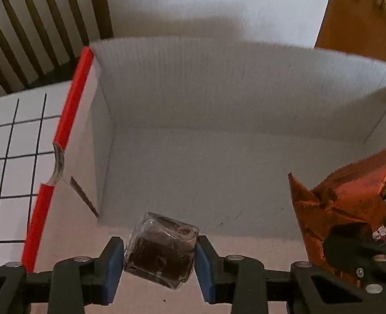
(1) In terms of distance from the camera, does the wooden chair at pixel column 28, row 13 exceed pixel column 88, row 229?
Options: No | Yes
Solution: Yes
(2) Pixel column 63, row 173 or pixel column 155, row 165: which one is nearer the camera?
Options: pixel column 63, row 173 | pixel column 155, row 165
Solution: pixel column 63, row 173
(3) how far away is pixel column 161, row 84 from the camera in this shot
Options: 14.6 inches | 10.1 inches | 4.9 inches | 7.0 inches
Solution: 10.1 inches
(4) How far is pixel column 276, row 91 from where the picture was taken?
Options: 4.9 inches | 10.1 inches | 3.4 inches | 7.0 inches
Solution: 10.1 inches
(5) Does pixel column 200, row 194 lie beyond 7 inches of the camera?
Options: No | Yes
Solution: Yes
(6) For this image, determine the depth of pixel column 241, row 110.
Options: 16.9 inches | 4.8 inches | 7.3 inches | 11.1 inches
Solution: 11.1 inches
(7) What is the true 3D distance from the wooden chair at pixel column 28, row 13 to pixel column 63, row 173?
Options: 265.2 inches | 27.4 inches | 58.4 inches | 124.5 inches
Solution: 27.4 inches
